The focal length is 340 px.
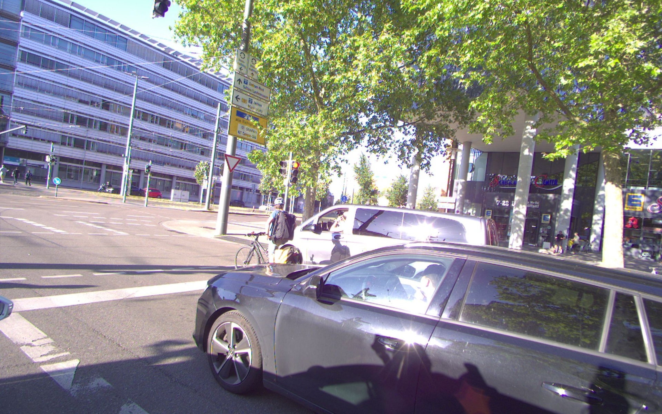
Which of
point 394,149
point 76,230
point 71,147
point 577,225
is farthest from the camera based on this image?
point 71,147

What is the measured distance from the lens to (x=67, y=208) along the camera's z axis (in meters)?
18.0

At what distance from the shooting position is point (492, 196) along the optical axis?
114ft

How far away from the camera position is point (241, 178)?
77.5 meters

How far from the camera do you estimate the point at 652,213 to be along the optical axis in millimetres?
30399

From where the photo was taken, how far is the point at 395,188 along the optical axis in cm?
4502

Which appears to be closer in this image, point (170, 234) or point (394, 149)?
point (170, 234)

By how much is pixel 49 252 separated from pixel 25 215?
8.23 metres

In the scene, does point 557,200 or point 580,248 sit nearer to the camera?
point 557,200

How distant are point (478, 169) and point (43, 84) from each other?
59.4 m

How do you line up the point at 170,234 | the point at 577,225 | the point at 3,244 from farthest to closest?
the point at 577,225, the point at 170,234, the point at 3,244

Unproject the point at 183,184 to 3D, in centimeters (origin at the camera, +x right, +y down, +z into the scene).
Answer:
(-2936, -595, 6708)

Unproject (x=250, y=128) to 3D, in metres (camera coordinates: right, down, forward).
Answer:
(-3.66, -3.75, 15.12)

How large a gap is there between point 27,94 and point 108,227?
5012 centimetres

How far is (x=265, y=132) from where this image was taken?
51.9 feet

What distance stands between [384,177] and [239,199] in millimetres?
41935

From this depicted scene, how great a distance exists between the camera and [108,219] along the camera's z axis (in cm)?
1552

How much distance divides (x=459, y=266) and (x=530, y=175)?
24.3 m

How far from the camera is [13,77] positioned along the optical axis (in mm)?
45651

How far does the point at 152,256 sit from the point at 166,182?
62.2 meters

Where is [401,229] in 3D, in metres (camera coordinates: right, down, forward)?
(1.37, 0.26, 6.74)

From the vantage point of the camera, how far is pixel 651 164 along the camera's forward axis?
30.8 meters

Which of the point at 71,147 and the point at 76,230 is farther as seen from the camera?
the point at 71,147
